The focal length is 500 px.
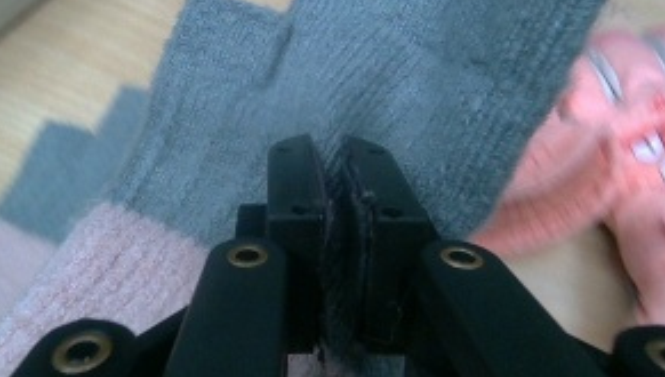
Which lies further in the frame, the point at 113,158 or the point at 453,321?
the point at 113,158

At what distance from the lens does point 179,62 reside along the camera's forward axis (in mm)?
173

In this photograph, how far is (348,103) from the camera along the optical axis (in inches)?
5.36

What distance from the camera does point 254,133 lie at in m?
0.159

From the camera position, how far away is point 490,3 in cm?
11.2

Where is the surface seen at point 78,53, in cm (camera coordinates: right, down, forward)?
(-16.4, -8.7, 30.0)

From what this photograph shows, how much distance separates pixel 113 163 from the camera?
0.795 feet

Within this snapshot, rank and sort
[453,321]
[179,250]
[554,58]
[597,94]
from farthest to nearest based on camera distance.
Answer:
1. [597,94]
2. [179,250]
3. [554,58]
4. [453,321]

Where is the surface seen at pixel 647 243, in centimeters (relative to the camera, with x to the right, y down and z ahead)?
(12.1, 2.1, 20.9)

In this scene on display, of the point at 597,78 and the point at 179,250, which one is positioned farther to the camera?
the point at 597,78

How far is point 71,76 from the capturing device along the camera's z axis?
0.952ft

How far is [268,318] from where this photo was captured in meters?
0.058

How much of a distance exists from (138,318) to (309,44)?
0.100 metres

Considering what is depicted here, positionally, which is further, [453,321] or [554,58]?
[554,58]

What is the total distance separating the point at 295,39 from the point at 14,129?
7.96 inches

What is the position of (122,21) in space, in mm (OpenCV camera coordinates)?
(-143, -114, 318)

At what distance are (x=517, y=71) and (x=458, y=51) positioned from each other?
1.8cm

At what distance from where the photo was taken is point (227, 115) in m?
0.163

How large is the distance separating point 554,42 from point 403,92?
0.120ft

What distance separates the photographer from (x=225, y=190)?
158 mm

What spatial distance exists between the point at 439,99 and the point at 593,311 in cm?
15.9

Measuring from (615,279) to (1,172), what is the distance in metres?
0.309

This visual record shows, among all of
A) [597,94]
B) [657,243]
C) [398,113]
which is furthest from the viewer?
[597,94]
